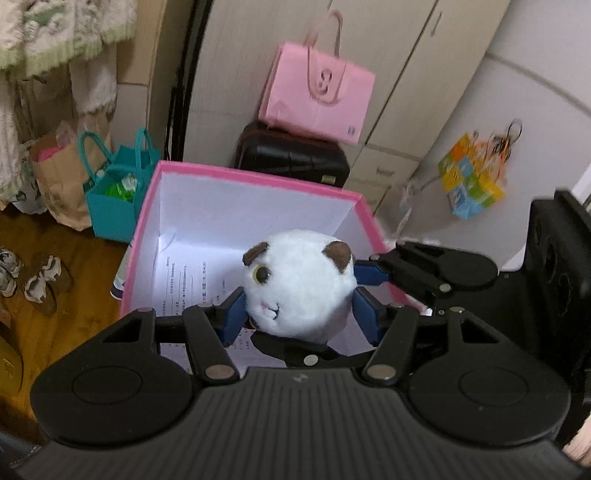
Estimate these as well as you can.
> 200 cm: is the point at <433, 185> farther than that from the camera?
No.
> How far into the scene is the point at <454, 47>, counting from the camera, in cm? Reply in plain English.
Seen from the camera, the point at <454, 47> lies at a depth of 78.4 cm.
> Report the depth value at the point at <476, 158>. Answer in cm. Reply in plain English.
The point at <476, 158> lies at roughly 81.4 cm from the camera.
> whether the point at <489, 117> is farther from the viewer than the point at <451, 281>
Yes.
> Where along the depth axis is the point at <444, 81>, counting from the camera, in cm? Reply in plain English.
The depth of the point at <444, 81> is 90.5 cm.
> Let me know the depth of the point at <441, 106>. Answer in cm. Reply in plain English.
The distance between the lens and the point at <441, 106> is 100.2 cm.
